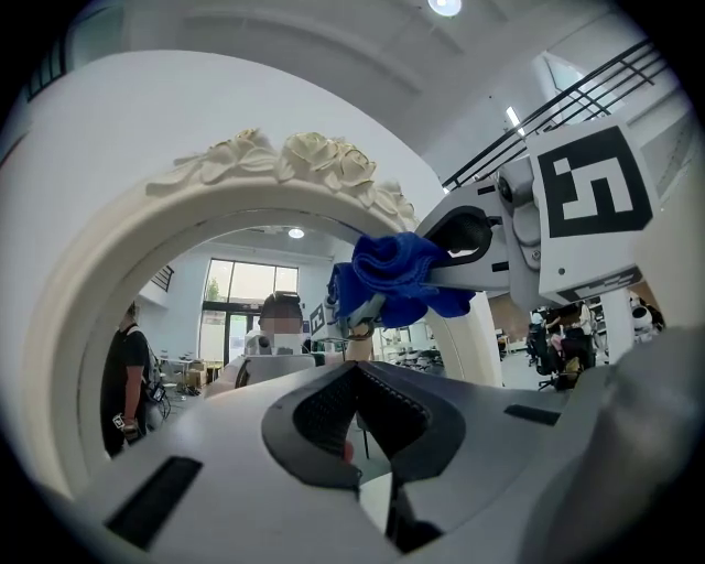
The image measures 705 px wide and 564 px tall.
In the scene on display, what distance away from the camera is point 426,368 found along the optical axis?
2.459m

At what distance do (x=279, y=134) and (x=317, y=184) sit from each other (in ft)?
0.220

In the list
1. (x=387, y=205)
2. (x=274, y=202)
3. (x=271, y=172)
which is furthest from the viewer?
(x=387, y=205)

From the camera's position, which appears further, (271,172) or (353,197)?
(353,197)

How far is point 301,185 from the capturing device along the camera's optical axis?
137mm

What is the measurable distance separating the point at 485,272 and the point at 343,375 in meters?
0.120

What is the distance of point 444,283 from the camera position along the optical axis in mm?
132

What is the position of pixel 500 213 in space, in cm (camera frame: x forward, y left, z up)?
(9.5, -10.8, 5.0)

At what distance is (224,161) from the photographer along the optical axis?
0.311 feet

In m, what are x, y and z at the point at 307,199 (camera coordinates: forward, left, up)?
(0.151, 0.046, 0.079)

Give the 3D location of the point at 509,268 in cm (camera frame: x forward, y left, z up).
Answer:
(8.9, -10.6, 0.8)

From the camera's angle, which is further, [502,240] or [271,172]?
[271,172]

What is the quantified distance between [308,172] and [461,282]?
0.165 m

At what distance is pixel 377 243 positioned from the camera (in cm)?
13.6

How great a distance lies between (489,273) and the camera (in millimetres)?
101

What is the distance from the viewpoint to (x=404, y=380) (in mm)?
76

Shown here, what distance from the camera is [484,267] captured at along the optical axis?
0.347ft

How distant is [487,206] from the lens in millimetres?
104

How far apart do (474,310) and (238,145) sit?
0.339m

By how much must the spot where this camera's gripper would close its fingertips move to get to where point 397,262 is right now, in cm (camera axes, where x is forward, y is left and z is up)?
(1.6, -2.5, 6.7)

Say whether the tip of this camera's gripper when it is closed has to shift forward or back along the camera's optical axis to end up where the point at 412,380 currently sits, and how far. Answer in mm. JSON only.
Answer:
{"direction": "back", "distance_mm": 35}

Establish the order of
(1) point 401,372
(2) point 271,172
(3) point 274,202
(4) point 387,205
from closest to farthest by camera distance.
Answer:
(1) point 401,372 < (2) point 271,172 < (3) point 274,202 < (4) point 387,205

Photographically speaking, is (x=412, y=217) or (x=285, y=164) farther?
(x=412, y=217)

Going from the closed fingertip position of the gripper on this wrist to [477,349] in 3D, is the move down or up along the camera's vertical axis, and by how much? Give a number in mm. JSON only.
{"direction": "down", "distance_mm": 46}

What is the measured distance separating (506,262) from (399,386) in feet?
0.351

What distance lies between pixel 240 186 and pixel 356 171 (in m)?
0.111

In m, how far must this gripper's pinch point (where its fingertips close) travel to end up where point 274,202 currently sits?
0.156
